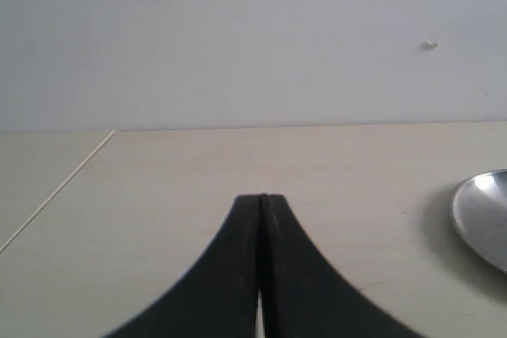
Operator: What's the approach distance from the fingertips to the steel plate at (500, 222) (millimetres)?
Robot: 273
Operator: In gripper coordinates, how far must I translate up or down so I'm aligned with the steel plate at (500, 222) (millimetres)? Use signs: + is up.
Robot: -189
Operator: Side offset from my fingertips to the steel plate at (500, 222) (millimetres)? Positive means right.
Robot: 244
